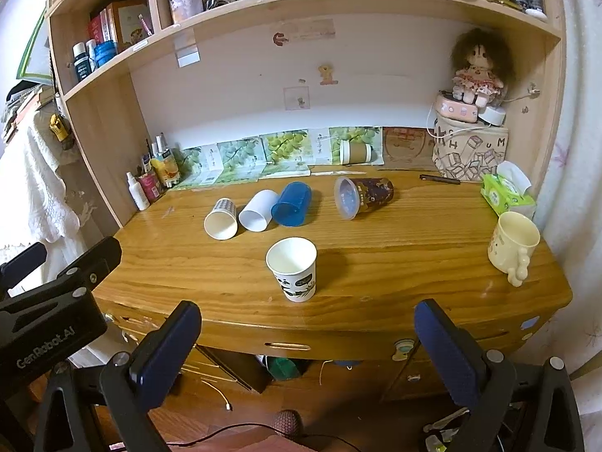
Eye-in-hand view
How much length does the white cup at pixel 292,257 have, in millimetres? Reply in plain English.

The actual length of the white cup at pixel 292,257 is close to 97 millimetres.

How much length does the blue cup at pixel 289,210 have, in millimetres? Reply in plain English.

The actual length of the blue cup at pixel 289,210 is close to 104 millimetres.

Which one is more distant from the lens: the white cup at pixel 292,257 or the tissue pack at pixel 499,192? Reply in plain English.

Ranking the white cup at pixel 292,257 and the tissue pack at pixel 499,192 by depth, the farther comes out as the tissue pack.

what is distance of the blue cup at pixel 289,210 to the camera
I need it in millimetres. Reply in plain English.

The depth of the blue cup at pixel 289,210 is 523 millimetres.

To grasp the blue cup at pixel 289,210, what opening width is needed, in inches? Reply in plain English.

To grasp the blue cup at pixel 289,210, the gripper must open about 2.5 inches.

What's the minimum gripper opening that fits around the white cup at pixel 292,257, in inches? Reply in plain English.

The span of the white cup at pixel 292,257 from edge to edge is 2.5 inches.

